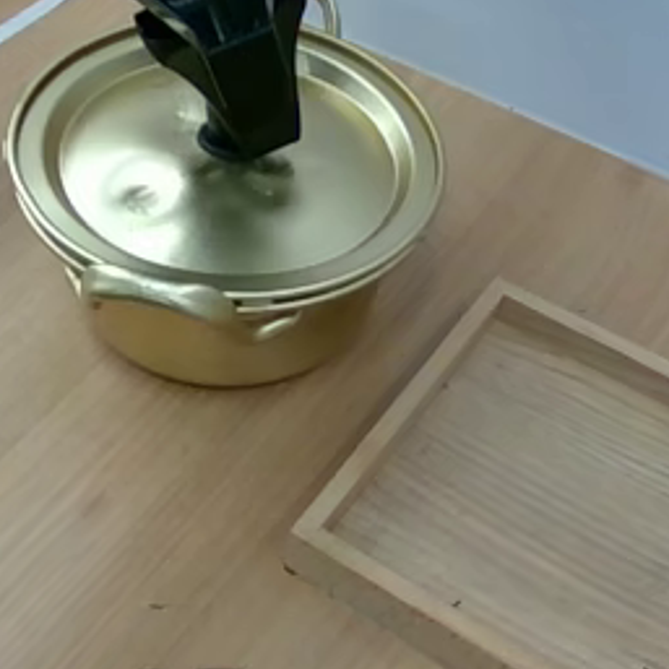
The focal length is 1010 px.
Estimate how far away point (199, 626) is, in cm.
35.4
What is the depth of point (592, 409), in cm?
41.3
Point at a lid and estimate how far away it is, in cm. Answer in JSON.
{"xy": [303, 225], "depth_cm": 37.6}
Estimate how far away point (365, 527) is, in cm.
37.2
